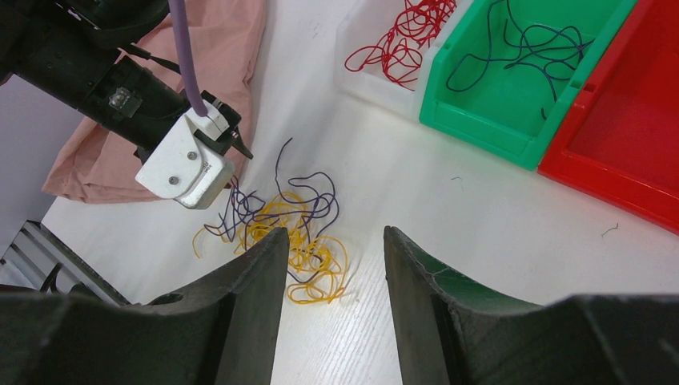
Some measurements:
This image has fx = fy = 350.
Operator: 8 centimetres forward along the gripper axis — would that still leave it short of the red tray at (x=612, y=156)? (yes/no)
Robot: yes
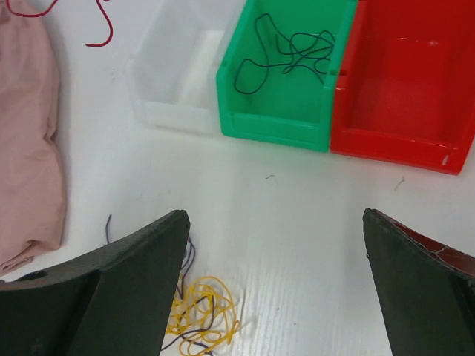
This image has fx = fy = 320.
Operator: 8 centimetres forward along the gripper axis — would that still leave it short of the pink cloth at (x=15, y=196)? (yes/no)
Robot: yes
